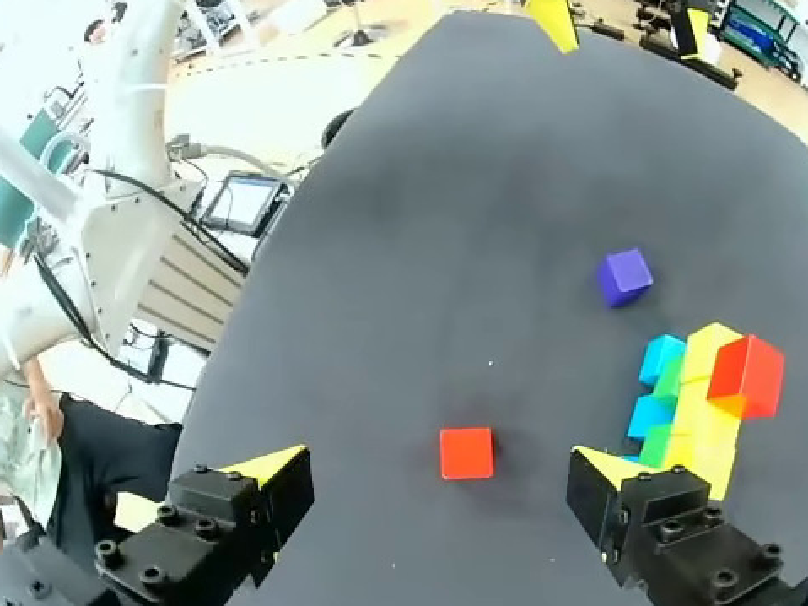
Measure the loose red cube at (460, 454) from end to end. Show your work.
Actual span ≈ 3.2 cm
Edges: (439, 454), (493, 454)
Span in pixels = 493 - 439 = 54 px
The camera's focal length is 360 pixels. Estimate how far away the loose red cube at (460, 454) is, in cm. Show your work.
Depth = focal length * actual span / span in pixels = 360 * 3.2 / 54 = 21.3 cm
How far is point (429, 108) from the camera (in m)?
0.33
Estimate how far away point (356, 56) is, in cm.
158.7
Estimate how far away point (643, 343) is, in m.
0.24
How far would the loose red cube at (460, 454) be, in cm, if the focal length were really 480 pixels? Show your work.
Depth = focal length * actual span / span in pixels = 480 * 3.2 / 54 = 28.4 cm
